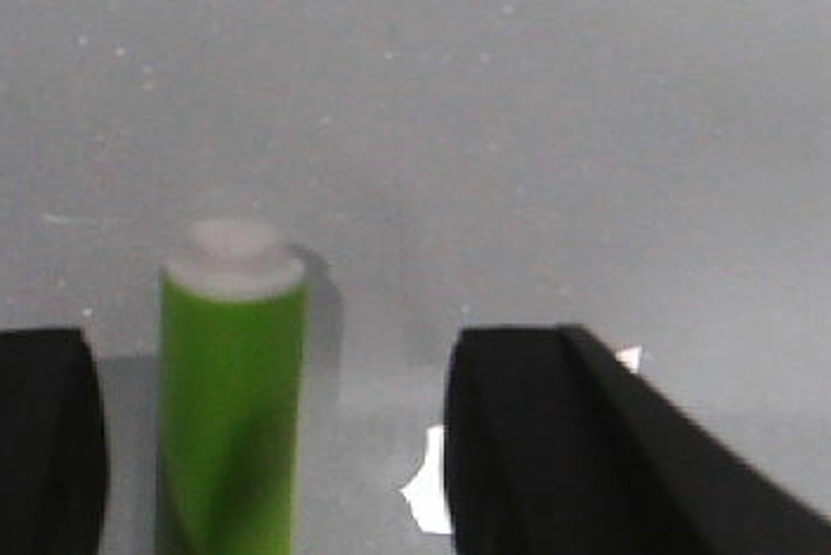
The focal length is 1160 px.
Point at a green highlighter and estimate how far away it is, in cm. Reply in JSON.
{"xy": [234, 282], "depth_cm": 11.9}
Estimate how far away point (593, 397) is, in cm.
9.5
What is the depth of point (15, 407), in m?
0.095
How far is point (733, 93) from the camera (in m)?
0.128
